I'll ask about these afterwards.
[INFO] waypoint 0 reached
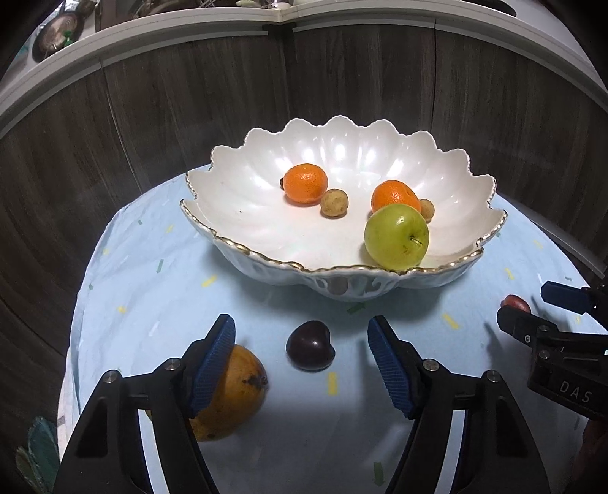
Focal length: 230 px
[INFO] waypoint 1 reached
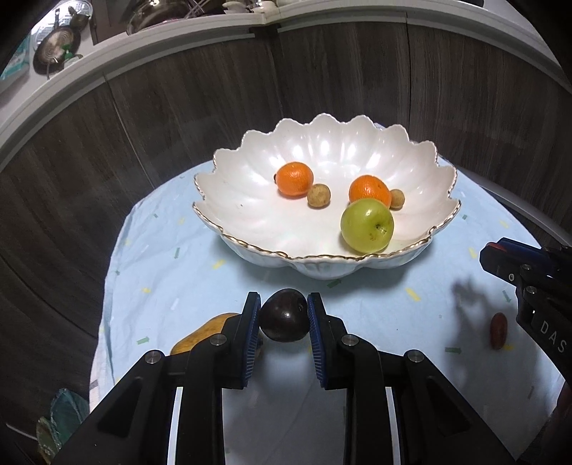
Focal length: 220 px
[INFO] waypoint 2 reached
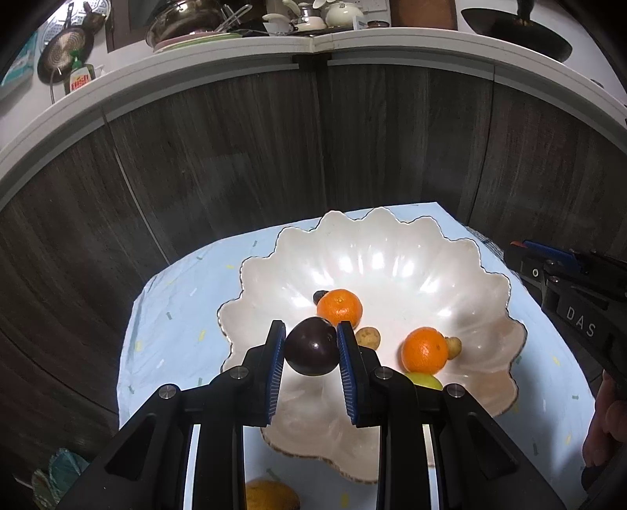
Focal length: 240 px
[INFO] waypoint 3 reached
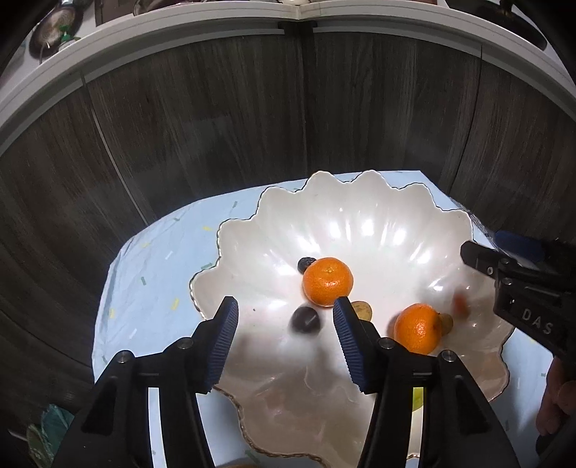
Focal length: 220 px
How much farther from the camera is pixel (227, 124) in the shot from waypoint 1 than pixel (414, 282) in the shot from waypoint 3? 0.279 m
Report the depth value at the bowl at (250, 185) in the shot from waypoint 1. 0.281 m
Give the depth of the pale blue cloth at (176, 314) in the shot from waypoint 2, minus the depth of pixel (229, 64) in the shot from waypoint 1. -0.117 m
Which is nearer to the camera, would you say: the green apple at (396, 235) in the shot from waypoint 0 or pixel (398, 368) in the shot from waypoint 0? Pixel (398, 368) in the shot from waypoint 0
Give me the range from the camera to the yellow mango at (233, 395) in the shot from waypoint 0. 0.093 m
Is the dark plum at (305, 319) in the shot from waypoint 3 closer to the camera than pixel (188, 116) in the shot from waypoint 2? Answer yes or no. Yes
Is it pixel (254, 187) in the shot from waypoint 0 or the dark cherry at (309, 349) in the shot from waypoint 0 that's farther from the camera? Pixel (254, 187) in the shot from waypoint 0
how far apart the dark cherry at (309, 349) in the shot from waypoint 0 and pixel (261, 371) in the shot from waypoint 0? 0.029 m
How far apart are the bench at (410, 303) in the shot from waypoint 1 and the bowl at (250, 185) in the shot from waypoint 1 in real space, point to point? 0.233 m
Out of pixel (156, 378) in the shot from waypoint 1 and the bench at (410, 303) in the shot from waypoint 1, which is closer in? Pixel (156, 378) in the shot from waypoint 1
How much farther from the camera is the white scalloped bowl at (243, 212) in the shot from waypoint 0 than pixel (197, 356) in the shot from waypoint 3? 0.156 m
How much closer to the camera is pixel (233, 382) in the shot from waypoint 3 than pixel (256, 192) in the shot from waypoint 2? 0.361 m
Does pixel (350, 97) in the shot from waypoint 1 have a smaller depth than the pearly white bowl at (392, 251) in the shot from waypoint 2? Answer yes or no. No
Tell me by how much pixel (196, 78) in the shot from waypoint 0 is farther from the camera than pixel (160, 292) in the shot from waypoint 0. 0.153 m
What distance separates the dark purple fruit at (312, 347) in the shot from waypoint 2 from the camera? 0.104 m
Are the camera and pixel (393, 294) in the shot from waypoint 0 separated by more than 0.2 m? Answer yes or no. No
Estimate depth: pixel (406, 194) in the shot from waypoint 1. 0.230 m
